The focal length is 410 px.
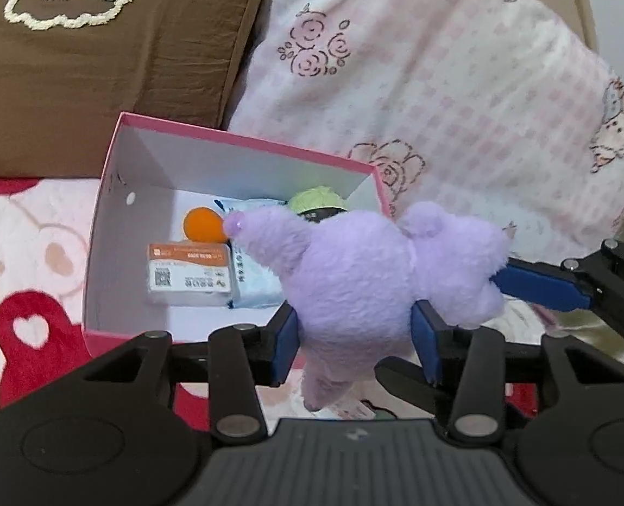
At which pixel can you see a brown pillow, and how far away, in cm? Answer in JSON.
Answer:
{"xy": [51, 15], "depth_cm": 27.0}

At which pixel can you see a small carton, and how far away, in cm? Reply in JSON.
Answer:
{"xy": [187, 274], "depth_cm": 37.2}

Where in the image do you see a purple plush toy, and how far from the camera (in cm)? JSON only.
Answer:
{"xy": [372, 281], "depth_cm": 13.8}

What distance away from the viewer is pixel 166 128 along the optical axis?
0.35m

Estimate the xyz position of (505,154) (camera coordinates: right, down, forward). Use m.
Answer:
(0.238, -0.119, 0.449)

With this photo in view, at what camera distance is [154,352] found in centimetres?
8.6

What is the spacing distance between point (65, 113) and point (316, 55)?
255mm

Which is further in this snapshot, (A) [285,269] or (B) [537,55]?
(B) [537,55]

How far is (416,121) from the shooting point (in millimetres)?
424

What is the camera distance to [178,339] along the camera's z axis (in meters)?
0.37

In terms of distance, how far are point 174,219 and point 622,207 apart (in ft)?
2.10

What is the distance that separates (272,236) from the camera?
0.14 m

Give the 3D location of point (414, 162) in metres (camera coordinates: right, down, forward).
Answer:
(0.119, -0.106, 0.457)

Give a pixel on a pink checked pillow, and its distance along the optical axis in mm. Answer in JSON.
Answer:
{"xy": [432, 96], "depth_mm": 403}

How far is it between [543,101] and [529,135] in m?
0.05

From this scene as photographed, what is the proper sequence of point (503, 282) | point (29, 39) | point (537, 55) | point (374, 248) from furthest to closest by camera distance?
point (537, 55), point (29, 39), point (503, 282), point (374, 248)

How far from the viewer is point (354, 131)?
430mm

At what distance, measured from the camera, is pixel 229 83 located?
393 millimetres

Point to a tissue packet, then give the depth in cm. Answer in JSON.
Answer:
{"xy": [255, 281], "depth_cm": 41.4}

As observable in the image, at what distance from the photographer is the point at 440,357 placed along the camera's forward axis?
0.10m

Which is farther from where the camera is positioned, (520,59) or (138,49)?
(520,59)

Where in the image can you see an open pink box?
(100, 259)

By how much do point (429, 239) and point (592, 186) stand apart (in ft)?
1.63
